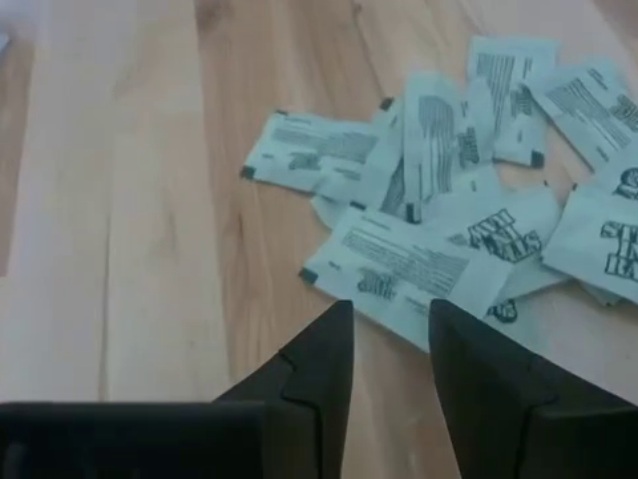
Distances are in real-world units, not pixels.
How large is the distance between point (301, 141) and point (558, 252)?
0.11 m

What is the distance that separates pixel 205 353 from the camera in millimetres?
158

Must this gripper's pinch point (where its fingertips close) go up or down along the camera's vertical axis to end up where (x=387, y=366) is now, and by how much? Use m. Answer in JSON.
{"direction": "down", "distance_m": 0.023}

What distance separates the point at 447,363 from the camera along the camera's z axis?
88 mm

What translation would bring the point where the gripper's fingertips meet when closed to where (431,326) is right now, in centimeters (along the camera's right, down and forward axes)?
(0.8, 0.2, -0.6)

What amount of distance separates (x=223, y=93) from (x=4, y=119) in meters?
0.12

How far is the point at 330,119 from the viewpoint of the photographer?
0.19 m

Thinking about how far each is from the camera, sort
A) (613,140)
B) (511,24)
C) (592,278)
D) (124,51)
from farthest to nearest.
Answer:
(124,51)
(511,24)
(613,140)
(592,278)

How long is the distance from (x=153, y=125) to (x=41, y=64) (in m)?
0.09

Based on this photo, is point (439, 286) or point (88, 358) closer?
point (439, 286)

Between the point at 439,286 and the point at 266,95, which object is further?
the point at 266,95

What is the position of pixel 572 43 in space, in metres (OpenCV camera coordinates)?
(0.112, -0.087, 0.182)

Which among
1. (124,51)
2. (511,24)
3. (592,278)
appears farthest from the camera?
(124,51)

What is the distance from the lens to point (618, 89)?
0.17 m

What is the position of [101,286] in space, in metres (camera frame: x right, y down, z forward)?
(-0.085, 0.019, 0.177)

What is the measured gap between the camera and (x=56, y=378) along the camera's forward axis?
0.17 metres

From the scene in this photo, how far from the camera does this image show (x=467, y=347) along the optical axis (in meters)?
0.08

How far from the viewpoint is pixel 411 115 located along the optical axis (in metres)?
0.18

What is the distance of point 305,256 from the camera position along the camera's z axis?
166mm

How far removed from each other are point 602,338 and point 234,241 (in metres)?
0.14

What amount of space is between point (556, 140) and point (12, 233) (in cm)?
23.2

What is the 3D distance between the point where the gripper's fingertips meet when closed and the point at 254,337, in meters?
0.07

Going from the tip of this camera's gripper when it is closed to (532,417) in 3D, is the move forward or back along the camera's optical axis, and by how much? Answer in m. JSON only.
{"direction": "back", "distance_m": 0.052}

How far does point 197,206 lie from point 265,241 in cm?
3.5

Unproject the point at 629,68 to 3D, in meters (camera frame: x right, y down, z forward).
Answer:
(0.131, -0.072, 0.171)

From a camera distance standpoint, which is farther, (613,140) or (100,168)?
(100,168)

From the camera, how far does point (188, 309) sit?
166 mm
